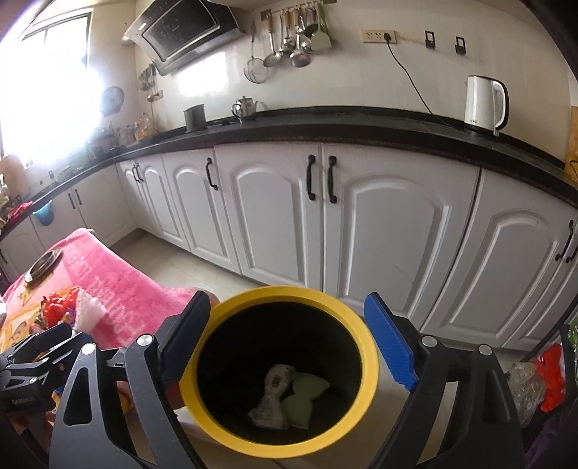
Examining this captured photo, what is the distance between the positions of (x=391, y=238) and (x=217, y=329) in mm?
466

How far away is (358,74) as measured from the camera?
2.535ft

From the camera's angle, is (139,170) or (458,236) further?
(139,170)

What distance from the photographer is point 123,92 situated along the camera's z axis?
138.6 centimetres

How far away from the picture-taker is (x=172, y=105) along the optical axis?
141.5 centimetres

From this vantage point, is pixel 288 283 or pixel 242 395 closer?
pixel 242 395

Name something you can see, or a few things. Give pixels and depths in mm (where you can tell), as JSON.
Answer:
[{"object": "pale green packet", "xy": [303, 397], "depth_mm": 386}, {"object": "white kettle", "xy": [484, 105]}, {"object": "yellow-rimmed bin", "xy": [369, 346], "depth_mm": 259}, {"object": "metal dish", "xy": [43, 263]}, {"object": "white wrapper bag", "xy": [273, 393], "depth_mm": 373}]

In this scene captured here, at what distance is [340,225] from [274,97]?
87.4cm

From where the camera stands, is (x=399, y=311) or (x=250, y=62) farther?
(x=250, y=62)

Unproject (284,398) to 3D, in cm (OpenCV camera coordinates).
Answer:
(-0.6, 34.8, 38.5)

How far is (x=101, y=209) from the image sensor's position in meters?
1.233

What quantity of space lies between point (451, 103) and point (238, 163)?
91.9 centimetres

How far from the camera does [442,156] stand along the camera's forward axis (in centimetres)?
36.5

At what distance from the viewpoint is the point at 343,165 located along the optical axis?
0.506m

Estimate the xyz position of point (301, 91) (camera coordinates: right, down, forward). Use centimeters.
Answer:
(7.1, -74.2, 95.3)

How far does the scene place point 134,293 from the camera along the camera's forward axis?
305mm

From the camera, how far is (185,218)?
3.422ft

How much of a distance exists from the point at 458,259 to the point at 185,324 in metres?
0.615
